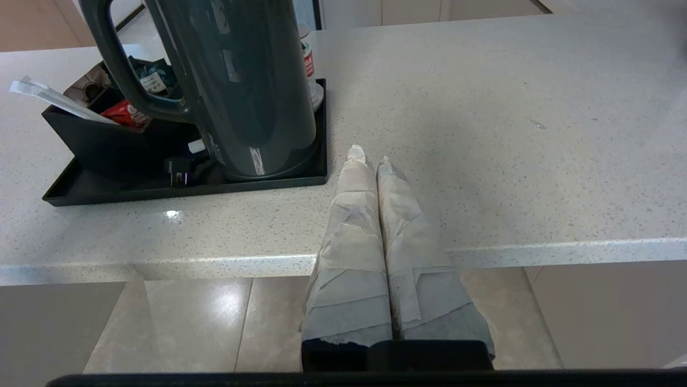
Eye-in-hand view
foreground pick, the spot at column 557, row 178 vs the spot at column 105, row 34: spot at column 105, row 34
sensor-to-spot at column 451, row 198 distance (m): 0.38
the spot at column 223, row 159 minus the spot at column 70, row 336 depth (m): -0.68
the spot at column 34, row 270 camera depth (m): 0.35
